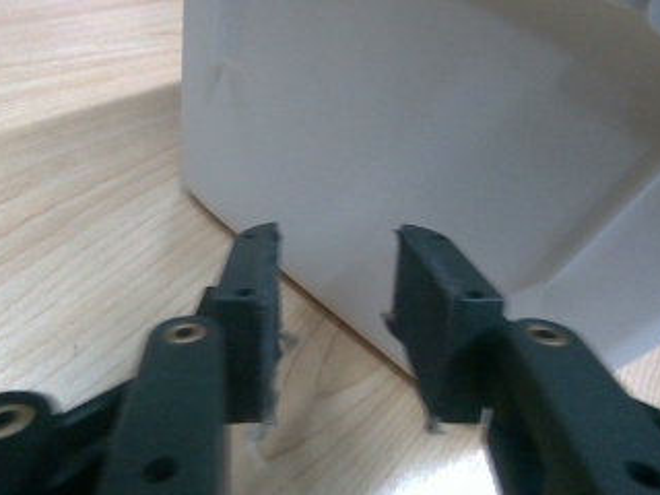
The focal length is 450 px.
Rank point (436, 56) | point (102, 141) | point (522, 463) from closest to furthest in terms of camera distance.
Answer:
1. point (522, 463)
2. point (436, 56)
3. point (102, 141)

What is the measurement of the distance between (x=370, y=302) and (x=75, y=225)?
11.1cm

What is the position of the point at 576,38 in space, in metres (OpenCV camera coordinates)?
(0.042, -0.036, 0.079)

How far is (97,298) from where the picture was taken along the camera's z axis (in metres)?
0.142

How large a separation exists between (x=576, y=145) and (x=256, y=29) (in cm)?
8.3

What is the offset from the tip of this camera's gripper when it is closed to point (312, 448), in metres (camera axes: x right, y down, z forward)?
(-0.006, 0.051, 0.015)

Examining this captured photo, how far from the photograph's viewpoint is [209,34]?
128mm

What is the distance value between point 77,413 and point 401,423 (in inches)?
4.13

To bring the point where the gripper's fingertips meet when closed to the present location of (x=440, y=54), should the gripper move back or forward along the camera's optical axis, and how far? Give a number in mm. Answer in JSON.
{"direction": "back", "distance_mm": 20}

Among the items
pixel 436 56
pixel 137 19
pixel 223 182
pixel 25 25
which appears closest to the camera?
pixel 436 56

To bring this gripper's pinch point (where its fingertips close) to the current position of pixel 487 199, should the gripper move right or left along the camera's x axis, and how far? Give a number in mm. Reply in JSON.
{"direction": "right", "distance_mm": 34}

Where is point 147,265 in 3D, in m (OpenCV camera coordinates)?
(-0.066, 0.006, 0.157)

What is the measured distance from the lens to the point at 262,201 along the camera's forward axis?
152 millimetres

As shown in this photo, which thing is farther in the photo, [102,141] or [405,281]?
[102,141]

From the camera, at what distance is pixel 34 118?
0.193 metres

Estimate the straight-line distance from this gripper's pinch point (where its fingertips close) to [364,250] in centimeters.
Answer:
1.9

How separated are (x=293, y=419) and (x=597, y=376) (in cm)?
9.1

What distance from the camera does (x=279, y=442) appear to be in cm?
12.8

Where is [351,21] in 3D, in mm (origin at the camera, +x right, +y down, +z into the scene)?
(5, -51, 102)

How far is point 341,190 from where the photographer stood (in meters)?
0.128

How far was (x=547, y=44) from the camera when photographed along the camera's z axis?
82 millimetres

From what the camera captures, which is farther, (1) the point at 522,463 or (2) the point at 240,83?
(2) the point at 240,83

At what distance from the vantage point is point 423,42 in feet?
0.310

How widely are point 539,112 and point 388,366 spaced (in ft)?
0.320

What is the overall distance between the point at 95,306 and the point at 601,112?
14.3 cm

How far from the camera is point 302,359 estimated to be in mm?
148
